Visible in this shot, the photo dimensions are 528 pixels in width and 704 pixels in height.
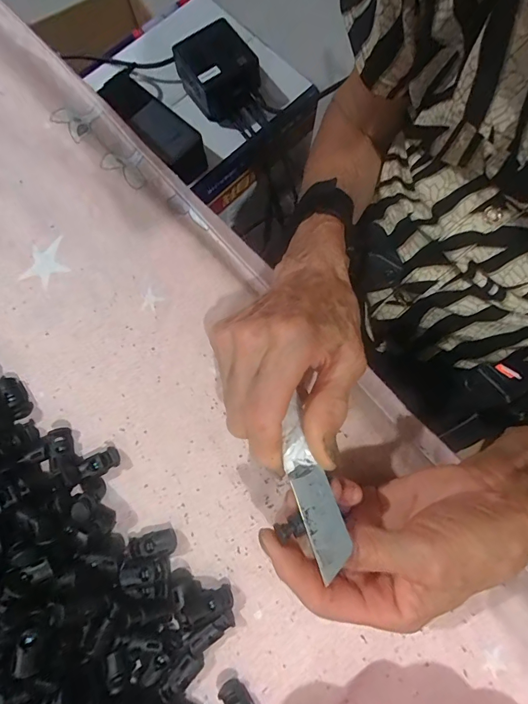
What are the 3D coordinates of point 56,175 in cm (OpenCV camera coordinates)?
(-15.3, -13.0, 28.9)

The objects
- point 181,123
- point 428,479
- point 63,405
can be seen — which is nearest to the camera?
point 428,479

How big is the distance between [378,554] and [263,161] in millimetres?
483

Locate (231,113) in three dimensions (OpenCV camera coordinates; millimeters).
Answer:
(-39, -288, 472)

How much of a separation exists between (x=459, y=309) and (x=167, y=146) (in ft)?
1.106

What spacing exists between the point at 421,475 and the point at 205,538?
5.33 inches

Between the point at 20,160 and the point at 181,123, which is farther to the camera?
the point at 181,123

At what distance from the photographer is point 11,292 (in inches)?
10.63

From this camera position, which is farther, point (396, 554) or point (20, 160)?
point (20, 160)

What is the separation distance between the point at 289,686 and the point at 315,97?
1.942ft

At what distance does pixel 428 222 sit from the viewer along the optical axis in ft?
1.040

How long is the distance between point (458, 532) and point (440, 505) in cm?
1.6

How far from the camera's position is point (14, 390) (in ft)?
0.833

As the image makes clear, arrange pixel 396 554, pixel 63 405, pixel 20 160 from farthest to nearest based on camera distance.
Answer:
1. pixel 20 160
2. pixel 63 405
3. pixel 396 554

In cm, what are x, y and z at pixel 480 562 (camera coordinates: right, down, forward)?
(9.8, 9.5, 17.6)

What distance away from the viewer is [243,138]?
48.6cm

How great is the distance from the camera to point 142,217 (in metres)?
0.282

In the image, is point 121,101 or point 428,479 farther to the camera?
point 121,101

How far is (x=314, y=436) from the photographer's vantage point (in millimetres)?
196

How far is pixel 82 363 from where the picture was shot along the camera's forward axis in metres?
0.262

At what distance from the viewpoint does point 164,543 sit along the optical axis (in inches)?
9.23

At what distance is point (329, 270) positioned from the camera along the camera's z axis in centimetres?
24.2

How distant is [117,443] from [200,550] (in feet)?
0.279
